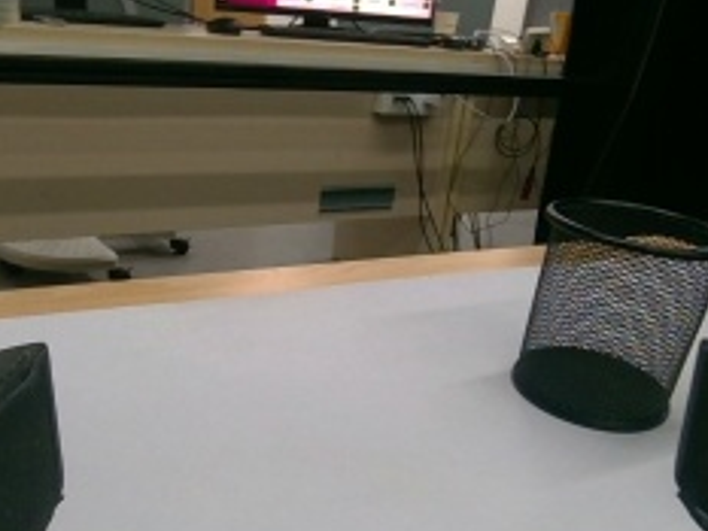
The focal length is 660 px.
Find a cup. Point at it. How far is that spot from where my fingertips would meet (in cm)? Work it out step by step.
Where the fingertips would meet: at (351, 371), depth ≈ 11.4 cm
Cup: at (633, 265), depth ≈ 29.6 cm
Forward = object depth − fingertip depth = 29.6 − 11.4 = 18.2 cm
Right of the fingertips ≈ 14.3 cm
Down from the fingertips ≈ -3.6 cm
Straight-line distance = √(forward² + right² + down²) = √(18.2² + 14.3² + (-3.6)²) = 23.4 cm
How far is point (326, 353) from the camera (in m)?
0.390
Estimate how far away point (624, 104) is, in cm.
142.5
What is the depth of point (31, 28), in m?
1.207
